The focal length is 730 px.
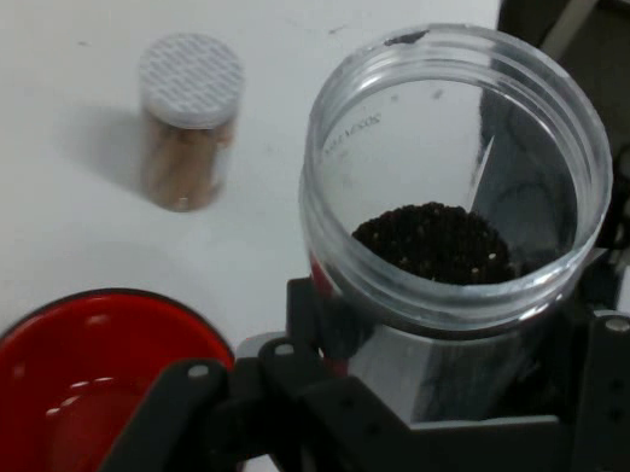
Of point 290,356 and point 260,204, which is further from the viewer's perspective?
point 260,204

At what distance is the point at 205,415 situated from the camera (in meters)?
0.131

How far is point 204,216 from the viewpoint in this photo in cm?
52.7

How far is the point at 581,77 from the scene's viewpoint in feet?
4.755

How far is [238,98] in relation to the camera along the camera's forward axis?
17.41 inches

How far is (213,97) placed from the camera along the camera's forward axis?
43.4 cm

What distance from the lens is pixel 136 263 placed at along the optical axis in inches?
19.60

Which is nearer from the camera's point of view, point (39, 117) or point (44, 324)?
point (44, 324)

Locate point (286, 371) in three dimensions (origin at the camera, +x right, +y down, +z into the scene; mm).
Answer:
(-5, 25, 136)

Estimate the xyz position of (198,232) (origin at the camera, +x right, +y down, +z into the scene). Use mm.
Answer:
(-83, -3, 519)

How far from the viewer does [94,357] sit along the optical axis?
44.1 cm

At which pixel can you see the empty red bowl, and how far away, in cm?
(75, 390), 43.9 cm

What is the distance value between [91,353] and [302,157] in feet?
0.732

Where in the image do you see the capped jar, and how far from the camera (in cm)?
[190,118], 42.9 cm

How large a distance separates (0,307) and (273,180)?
20.9cm

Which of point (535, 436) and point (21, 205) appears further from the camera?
point (21, 205)

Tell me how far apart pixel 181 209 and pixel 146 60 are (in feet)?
0.396

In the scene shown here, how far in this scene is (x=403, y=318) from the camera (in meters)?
0.152

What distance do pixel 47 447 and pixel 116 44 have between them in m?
0.320
